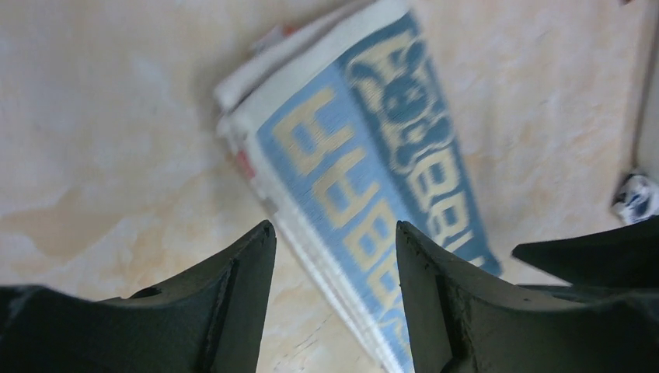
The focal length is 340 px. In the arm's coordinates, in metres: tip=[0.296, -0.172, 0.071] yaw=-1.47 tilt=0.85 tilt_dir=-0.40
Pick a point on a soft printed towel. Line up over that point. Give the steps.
Soft printed towel: at (335, 126)
Going straight down, the gripper lands at: (294, 209)
Offset right in the picture ≈ 0.024 m
Offset up in the picture ≈ 0.047 m
Picture right, in the arm's axes = (cos(yaw), sin(yaw)) = (cos(-1.47), sin(-1.47)) = (0.101, -0.995)
Picture up, in the arm's axes = (-sin(yaw), cos(yaw)) = (0.995, 0.101)
Move = offset right × picture right + offset up × picture up = 0.024 × (0.101, -0.995) + 0.047 × (0.995, 0.101) = (0.049, -0.019) m
Goal = tip + move = (0.296, -0.172) + (0.049, -0.019) = (0.345, -0.191) m
Length of the move = √(0.049² + (-0.019)²) = 0.053 m
Already lined up (within 0.02 m)? 0.053 ≥ 0.02, so no
